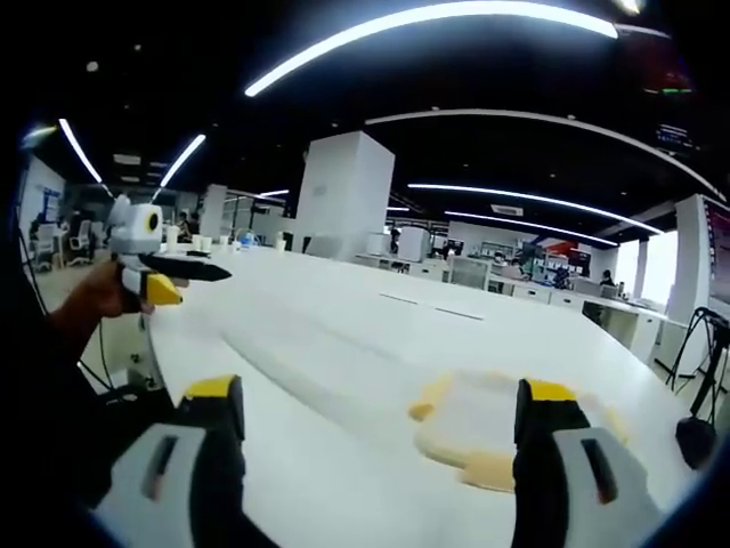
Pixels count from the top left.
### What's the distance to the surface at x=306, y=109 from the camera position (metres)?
Somewhere near 2.679 metres.

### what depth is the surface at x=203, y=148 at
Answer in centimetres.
356.2 centimetres.

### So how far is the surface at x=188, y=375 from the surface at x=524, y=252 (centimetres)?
~535.2 centimetres

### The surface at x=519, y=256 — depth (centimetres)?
It's 442.8 centimetres away.

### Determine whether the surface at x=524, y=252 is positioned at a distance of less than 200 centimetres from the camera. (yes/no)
No.

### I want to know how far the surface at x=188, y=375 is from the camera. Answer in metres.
I'd estimate 0.165 metres.

